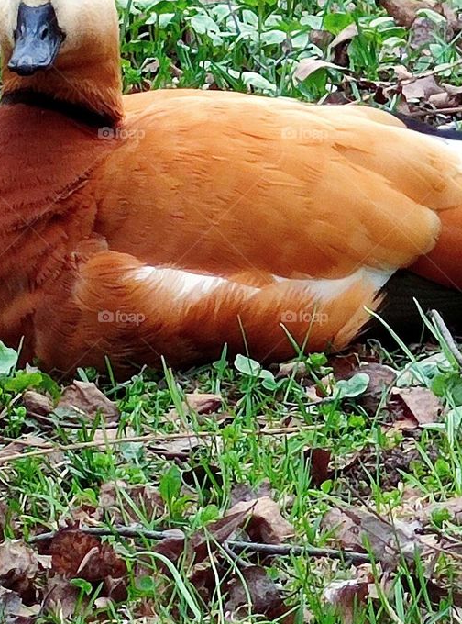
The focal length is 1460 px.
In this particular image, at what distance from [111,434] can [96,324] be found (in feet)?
1.07

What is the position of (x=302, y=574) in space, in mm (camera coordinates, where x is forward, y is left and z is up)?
(3154, -155, -566)

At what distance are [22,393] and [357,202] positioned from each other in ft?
3.36

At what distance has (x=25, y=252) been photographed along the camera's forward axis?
12.9 feet

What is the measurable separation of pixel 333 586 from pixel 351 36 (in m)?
2.74

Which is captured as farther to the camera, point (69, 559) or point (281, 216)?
point (281, 216)

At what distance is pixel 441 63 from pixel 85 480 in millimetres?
2428

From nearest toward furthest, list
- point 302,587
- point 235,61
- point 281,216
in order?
point 302,587 < point 281,216 < point 235,61

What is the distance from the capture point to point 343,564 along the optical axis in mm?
3207

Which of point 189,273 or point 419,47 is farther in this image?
point 419,47

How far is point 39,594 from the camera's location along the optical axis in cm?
319

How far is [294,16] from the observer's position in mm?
5496

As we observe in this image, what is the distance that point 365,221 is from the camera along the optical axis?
3.91m

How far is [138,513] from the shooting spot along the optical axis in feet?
11.1

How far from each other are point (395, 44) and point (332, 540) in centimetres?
258

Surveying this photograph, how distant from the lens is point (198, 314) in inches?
152

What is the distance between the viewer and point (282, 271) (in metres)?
3.89

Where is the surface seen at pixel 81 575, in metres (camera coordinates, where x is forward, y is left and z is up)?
(3.22, 0.33, -0.58)

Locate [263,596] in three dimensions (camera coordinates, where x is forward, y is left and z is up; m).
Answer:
(3.12, -0.07, -0.60)

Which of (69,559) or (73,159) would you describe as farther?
(73,159)

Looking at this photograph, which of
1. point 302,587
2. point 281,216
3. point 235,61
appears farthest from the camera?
point 235,61

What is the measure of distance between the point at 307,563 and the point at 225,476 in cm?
36

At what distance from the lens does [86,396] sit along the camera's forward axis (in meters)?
3.81
